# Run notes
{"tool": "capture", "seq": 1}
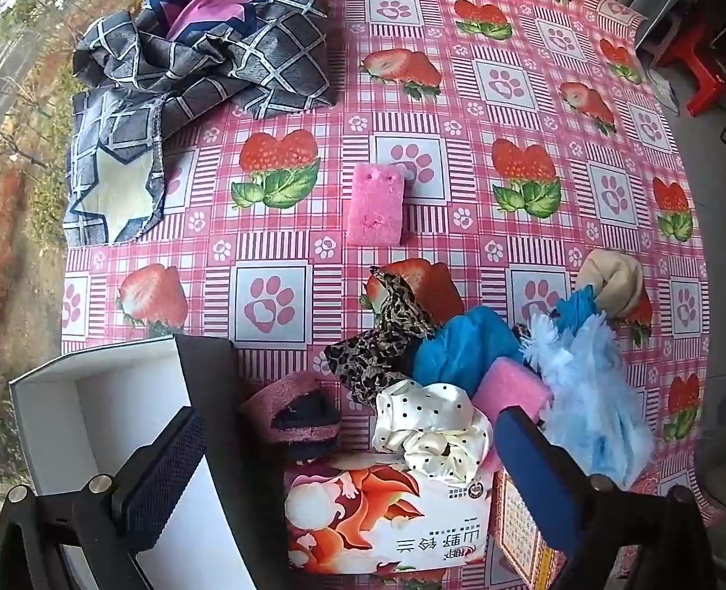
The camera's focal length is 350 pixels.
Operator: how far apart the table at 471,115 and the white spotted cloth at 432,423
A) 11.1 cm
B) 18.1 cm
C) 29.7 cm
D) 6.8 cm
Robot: C) 29.7 cm
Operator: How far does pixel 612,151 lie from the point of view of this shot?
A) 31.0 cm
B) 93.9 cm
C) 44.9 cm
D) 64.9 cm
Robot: A) 31.0 cm
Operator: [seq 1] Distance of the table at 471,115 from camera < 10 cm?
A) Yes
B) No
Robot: B) No
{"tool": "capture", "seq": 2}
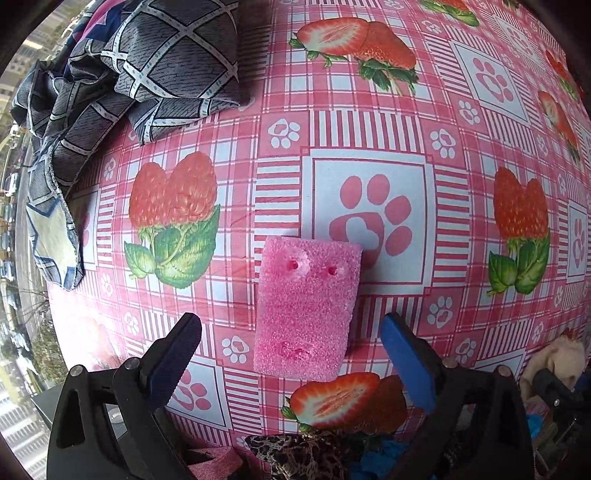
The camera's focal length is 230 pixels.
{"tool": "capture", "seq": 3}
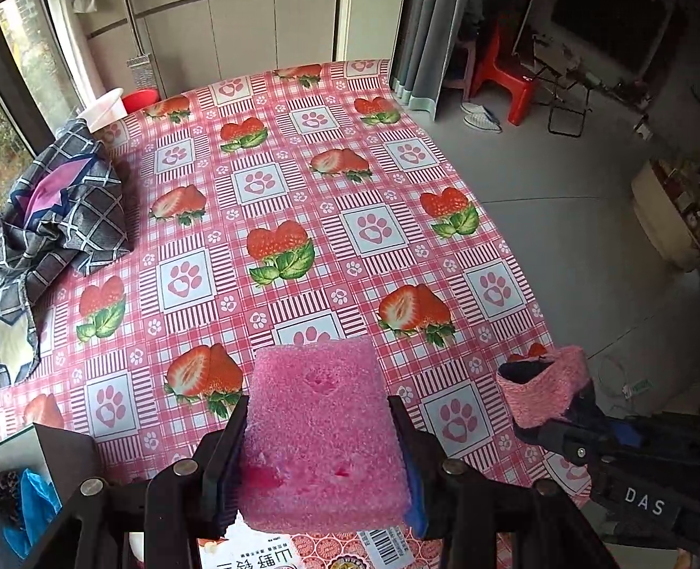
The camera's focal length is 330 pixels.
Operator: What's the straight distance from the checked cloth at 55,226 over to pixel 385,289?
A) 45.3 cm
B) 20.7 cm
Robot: A) 45.3 cm
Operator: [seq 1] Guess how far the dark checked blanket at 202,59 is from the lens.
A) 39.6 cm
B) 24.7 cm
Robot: B) 24.7 cm
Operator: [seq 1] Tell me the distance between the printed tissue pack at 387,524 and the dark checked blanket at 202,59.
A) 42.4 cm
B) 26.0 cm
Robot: A) 42.4 cm
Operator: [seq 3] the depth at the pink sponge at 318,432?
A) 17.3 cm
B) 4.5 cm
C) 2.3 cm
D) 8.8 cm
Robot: D) 8.8 cm
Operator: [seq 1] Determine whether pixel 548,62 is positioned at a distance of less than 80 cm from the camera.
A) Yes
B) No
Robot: A) Yes
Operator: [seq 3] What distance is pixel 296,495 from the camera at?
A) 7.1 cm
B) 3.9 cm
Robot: A) 7.1 cm
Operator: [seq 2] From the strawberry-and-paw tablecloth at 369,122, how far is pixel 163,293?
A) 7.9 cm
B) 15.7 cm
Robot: B) 15.7 cm
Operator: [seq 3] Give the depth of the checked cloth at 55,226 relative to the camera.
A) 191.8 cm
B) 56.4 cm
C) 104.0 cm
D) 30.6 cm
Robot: D) 30.6 cm
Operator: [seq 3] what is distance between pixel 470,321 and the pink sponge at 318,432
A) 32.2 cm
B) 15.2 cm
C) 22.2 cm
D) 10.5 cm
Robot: A) 32.2 cm
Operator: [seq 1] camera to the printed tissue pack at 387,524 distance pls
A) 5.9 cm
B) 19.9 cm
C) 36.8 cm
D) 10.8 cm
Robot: B) 19.9 cm
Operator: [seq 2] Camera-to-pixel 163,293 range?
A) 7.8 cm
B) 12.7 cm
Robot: B) 12.7 cm
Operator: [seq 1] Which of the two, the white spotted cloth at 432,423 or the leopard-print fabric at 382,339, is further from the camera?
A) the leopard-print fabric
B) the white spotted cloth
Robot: A) the leopard-print fabric
